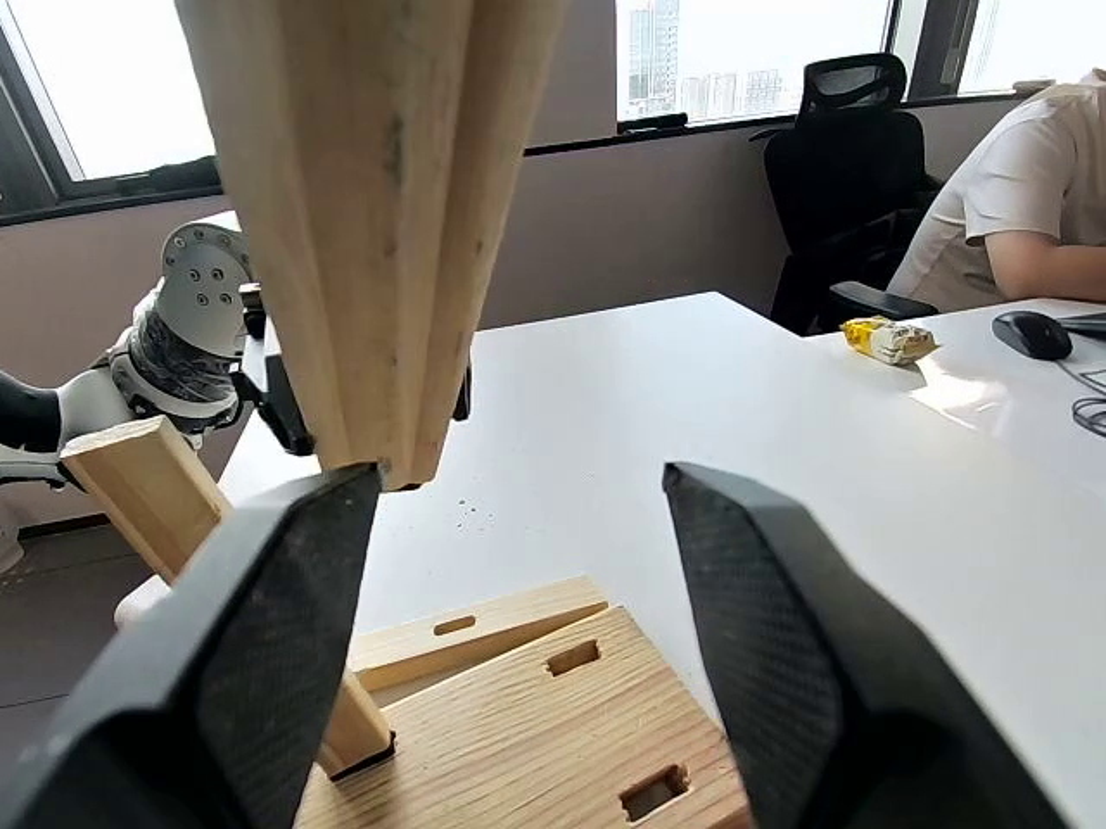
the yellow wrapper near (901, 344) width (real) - 5 cm
